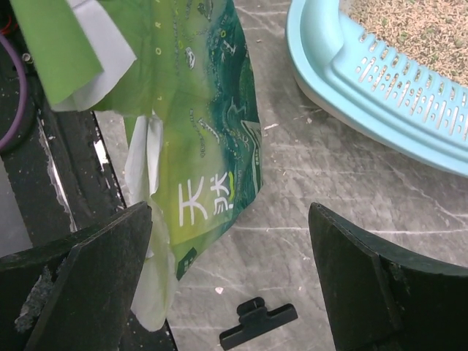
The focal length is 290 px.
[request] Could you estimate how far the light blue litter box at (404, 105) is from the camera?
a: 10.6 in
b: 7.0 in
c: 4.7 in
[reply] a
